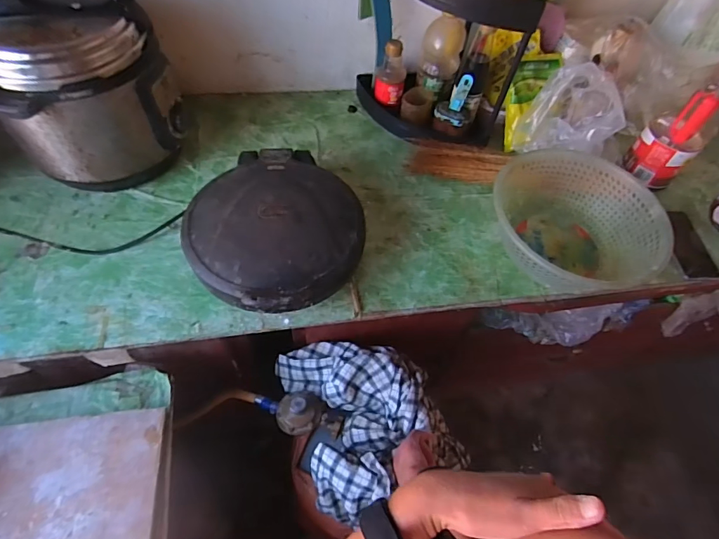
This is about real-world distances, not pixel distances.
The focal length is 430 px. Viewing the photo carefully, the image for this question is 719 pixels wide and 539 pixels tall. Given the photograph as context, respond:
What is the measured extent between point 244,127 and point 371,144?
273 millimetres

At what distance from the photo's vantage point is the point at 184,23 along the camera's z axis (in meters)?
0.858

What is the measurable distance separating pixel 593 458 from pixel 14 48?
1.616m

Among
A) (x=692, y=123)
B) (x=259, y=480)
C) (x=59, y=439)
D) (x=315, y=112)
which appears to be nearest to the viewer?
(x=59, y=439)

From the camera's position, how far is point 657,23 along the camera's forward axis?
95.7 centimetres

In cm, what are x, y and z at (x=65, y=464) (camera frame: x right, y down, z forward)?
(-43.0, 28.6, 65.6)

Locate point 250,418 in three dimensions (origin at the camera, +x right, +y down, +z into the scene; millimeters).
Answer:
(-332, 459, 1343)

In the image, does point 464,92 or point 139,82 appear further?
point 464,92

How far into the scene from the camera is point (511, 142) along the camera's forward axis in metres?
0.922

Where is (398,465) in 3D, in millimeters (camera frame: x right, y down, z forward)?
(61, 301, 659)

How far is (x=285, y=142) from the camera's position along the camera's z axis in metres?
0.919

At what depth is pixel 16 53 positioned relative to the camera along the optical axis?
627 mm

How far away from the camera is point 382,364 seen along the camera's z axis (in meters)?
0.780

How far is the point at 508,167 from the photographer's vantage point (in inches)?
30.30

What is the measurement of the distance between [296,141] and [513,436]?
111.7 cm

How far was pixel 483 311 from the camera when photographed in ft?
3.388

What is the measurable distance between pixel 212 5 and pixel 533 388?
1.412m

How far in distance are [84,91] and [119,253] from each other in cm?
25.5

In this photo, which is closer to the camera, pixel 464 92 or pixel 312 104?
pixel 464 92

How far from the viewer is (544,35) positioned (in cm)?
90.6

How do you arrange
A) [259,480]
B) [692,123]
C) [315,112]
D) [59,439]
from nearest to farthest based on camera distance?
[59,439] < [692,123] < [315,112] < [259,480]

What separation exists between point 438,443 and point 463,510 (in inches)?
21.12
